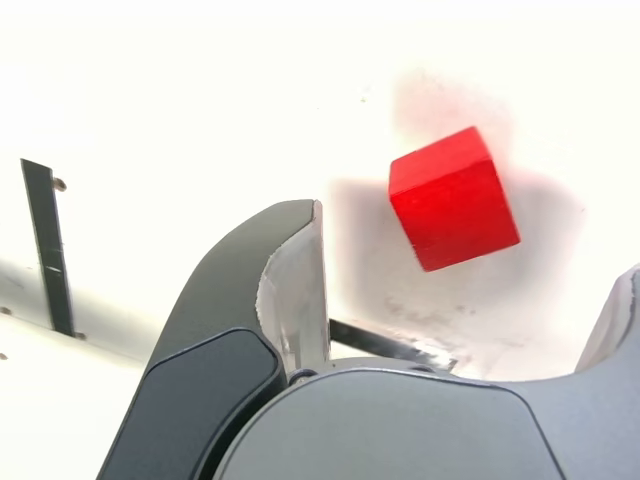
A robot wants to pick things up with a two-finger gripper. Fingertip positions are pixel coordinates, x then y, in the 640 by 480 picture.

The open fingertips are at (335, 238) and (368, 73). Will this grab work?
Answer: No

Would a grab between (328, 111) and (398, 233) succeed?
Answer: No

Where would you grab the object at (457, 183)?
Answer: [[383, 213], [519, 162]]

